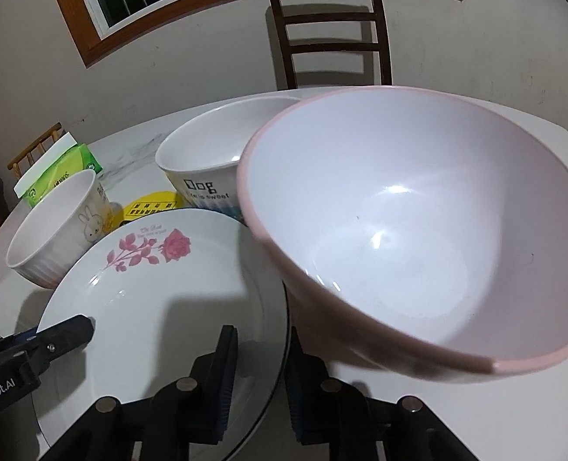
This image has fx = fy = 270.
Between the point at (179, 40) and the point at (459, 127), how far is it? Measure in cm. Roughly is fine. 105
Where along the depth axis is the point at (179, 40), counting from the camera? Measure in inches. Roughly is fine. 30
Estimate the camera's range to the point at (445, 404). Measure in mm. 87
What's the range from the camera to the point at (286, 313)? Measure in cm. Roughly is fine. 11
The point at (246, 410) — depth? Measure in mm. 83
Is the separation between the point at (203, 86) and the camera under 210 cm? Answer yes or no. yes
